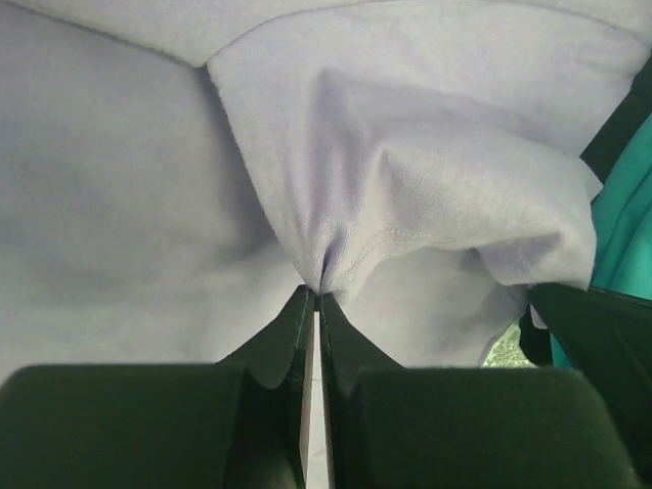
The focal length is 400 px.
In the real scene, the spot at (464, 207) and the spot at (146, 174) are separated by 11.1 cm, point to point.
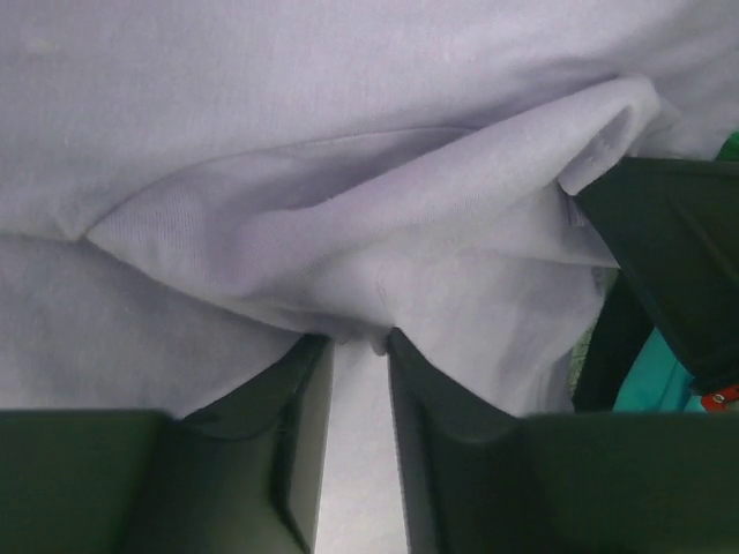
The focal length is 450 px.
In the real scene, the spot at (255, 202) and the spot at (253, 76) are separated by 3.0 cm, point to point.
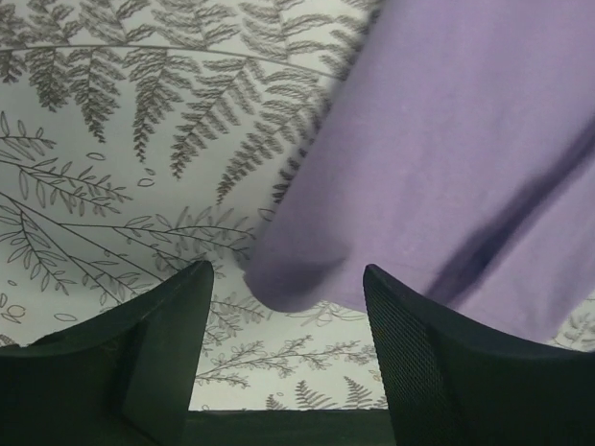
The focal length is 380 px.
In the real scene, the spot at (94, 120) and the spot at (116, 170) are separated by 1.7 cm, point to point.
